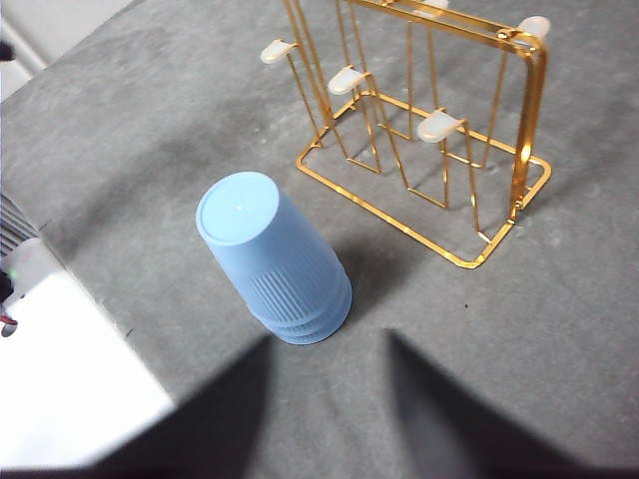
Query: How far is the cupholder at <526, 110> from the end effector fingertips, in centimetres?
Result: 24.0 cm
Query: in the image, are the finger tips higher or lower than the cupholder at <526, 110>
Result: lower
